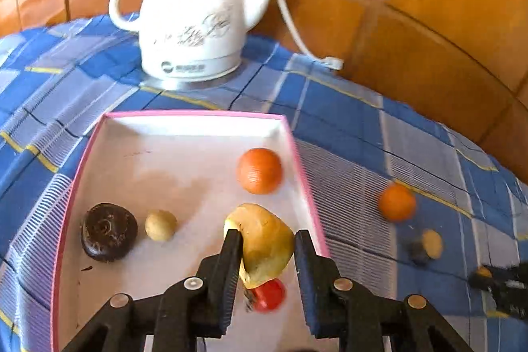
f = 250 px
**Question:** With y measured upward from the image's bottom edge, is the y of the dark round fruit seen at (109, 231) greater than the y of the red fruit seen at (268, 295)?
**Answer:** yes

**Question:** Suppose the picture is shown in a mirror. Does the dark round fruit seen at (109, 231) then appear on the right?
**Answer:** yes

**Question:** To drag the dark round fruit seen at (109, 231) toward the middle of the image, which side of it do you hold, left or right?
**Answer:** right

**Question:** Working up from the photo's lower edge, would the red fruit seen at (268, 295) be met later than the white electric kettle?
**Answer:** no

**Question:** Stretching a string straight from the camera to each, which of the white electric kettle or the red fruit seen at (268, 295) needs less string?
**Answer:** the red fruit

